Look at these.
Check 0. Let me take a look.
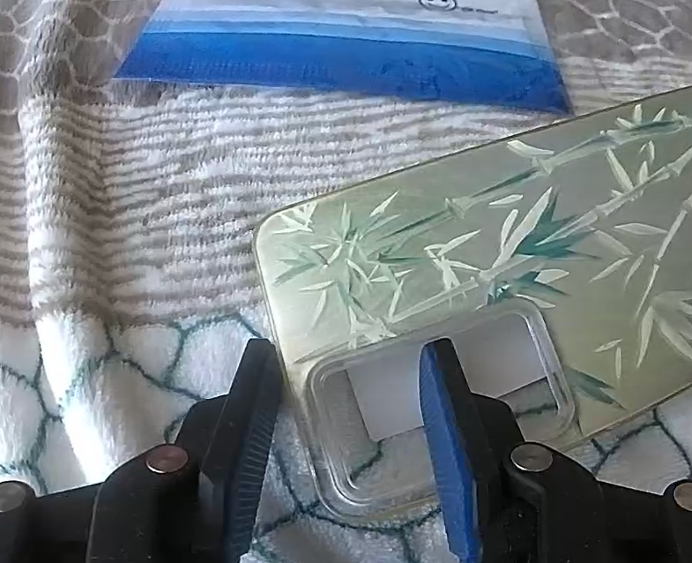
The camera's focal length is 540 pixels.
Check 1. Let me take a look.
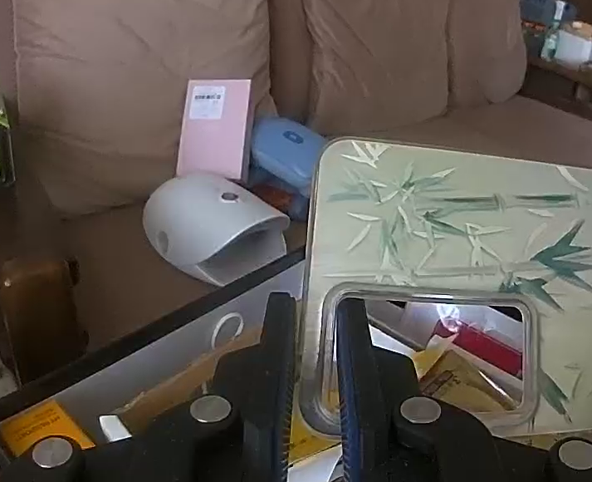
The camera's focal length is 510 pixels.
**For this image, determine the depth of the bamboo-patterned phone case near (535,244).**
Approximately 12.5 cm.

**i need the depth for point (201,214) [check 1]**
Maybe 68.0 cm.

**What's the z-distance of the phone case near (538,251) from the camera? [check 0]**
It's about 12.8 cm away.

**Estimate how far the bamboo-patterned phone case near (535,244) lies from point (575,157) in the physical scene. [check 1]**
Estimated: 145.3 cm.

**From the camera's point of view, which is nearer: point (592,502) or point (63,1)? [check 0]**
The nearer one is point (592,502).

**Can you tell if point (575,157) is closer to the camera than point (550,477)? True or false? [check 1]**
False

